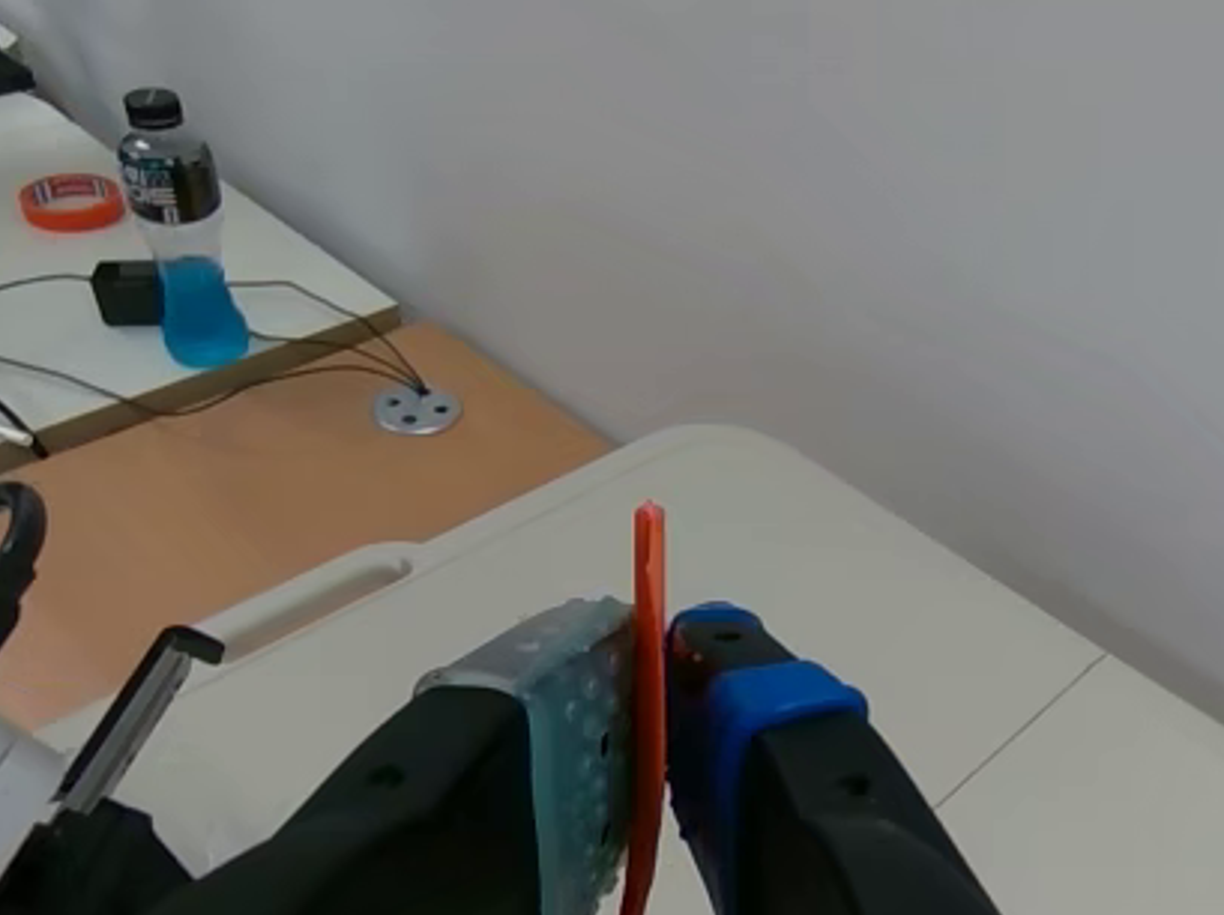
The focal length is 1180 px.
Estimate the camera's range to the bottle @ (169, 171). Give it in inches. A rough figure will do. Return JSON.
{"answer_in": 35}

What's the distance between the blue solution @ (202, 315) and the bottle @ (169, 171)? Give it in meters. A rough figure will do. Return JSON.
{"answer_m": 0.14}

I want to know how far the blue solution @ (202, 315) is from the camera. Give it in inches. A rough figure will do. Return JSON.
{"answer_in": 39}

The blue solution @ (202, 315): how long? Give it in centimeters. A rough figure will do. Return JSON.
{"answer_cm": 9}

